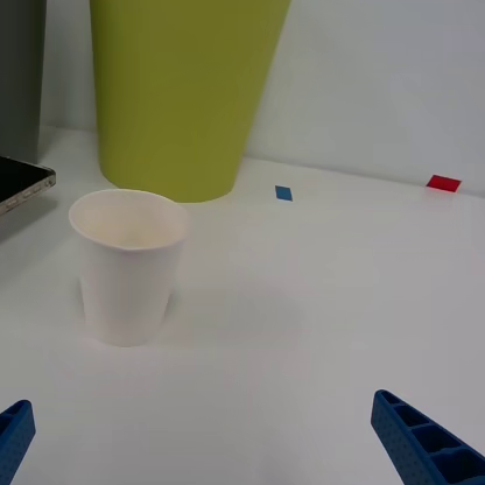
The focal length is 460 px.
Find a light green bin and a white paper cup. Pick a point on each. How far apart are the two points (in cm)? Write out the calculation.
Light green bin: at (182, 50), depth ~ 38.4 cm
White paper cup: at (129, 255), depth ~ 24.7 cm
Offset in the image plane ~ 18.1 cm
Depth offset = 38.4 - 24.7 = 13.7 cm
Total distance = sqrt(offset in the image plane**2 + depth offset**2) = sqrt(18.1**2 + 13.7**2) = 22.7 cm
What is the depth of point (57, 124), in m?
0.613
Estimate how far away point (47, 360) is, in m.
0.279
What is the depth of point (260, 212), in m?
0.491
